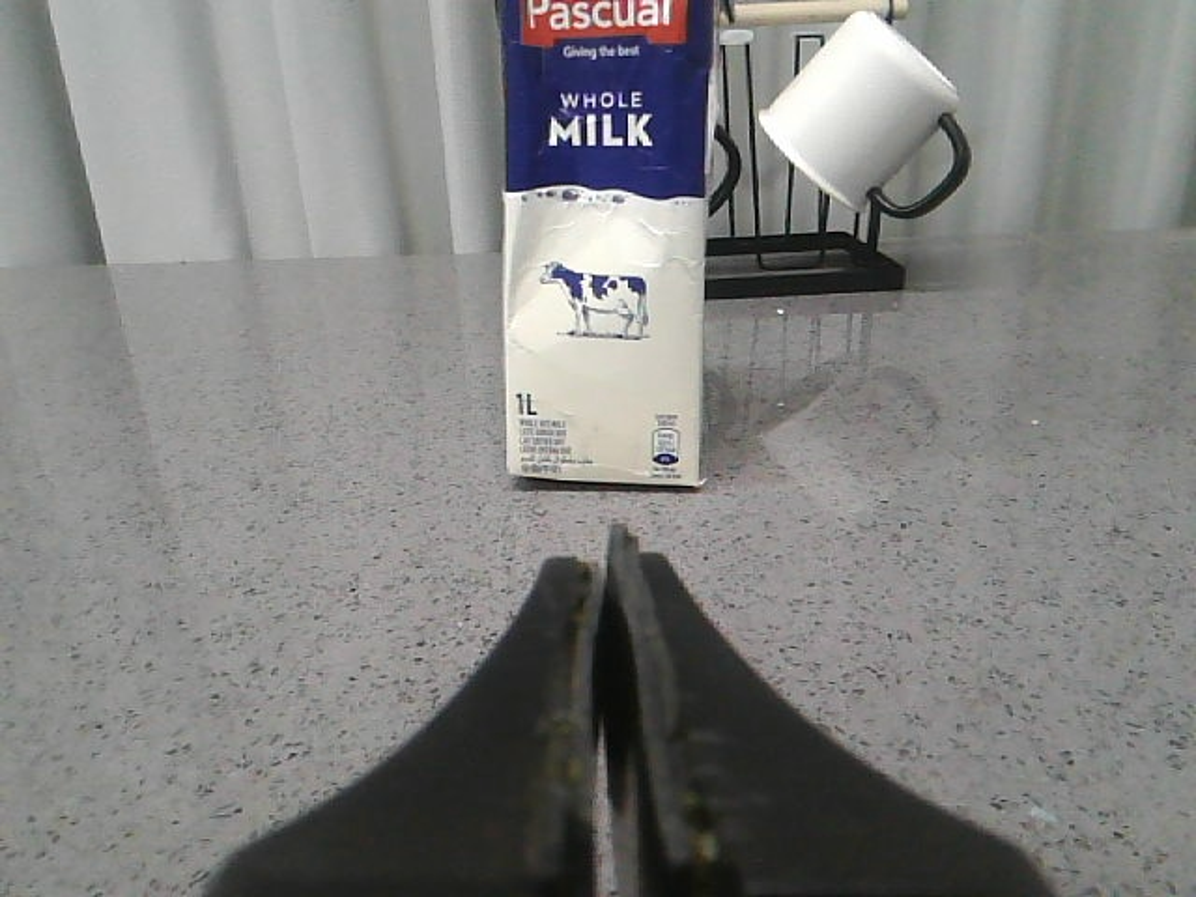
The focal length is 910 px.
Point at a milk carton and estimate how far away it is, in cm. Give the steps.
Pixel: (608, 75)
Endpoints: (505, 242), (703, 242)
Size in the image = 703 − 505 = 198 px
Actual size ≈ 6.9 cm
Distance from the camera = focal length × actual size / size in the image = 910 × 6.9 / 198 = 31.7 cm
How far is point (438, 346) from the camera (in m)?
0.540
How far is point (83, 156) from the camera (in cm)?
77.7
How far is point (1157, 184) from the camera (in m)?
0.778
